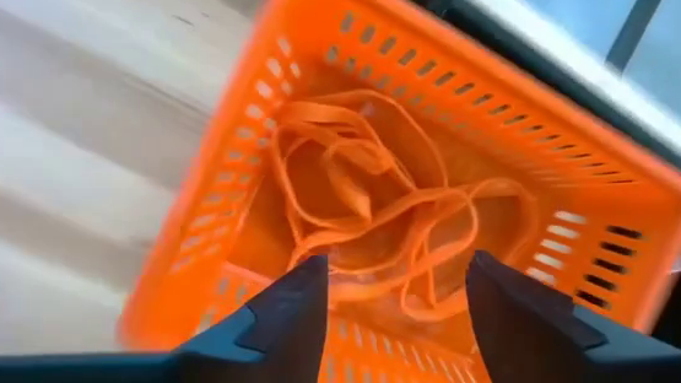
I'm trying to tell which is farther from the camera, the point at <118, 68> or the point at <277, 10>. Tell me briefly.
My answer is the point at <118, 68>.
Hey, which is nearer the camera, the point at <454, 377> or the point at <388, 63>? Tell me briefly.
The point at <388, 63>, I think.
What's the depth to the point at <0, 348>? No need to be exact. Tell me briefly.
Roughly 15 cm.
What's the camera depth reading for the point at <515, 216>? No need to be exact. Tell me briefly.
I'd estimate 17 cm.
